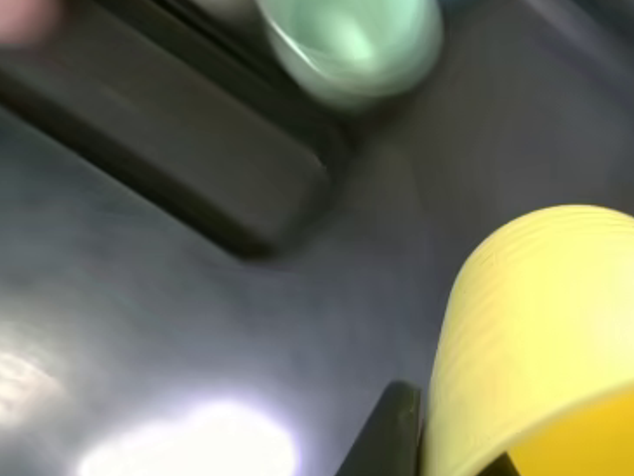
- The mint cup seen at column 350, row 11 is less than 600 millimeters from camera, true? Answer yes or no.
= Yes.
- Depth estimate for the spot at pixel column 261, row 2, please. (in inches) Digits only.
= 10.1
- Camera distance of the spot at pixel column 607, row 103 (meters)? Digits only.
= 0.367
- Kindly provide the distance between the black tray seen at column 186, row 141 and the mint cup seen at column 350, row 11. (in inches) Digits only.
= 4.7
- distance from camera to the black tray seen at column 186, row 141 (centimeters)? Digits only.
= 33.4
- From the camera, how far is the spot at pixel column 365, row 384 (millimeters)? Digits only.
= 336
